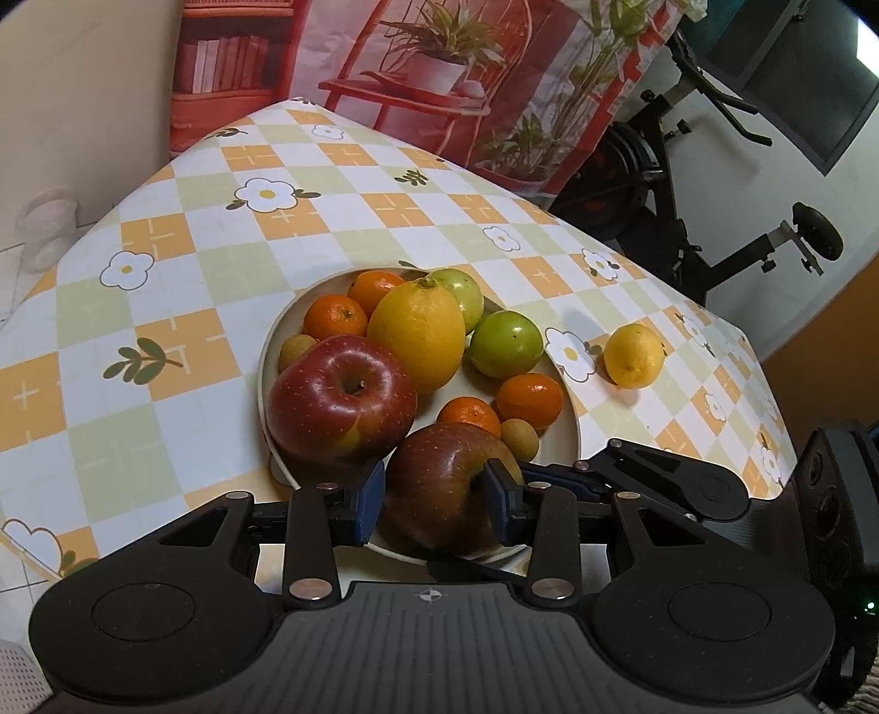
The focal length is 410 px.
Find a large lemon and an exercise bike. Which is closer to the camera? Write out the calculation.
Large lemon: at (418, 335), depth ≈ 20.2 cm
Exercise bike: at (657, 146), depth ≈ 107.7 cm
Compare the depths: 20.2 < 107.7
Closer: large lemon
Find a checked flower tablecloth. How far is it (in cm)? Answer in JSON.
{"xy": [165, 275], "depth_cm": 22.9}
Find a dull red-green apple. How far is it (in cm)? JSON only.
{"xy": [440, 489], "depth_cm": 14.7}
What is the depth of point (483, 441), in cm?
16.2
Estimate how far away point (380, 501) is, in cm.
13.0
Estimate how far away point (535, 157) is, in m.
1.104
